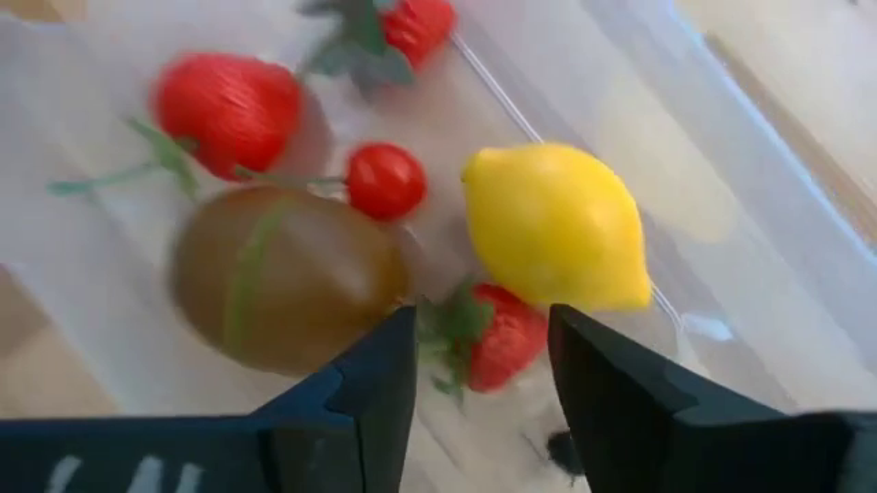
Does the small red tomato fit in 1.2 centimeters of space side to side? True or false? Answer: false
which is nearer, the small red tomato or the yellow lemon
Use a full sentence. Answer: Between the small red tomato and the yellow lemon, the lens is nearest to the yellow lemon.
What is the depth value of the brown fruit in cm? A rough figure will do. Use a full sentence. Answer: The image puts the brown fruit at a depth of 11 centimeters.
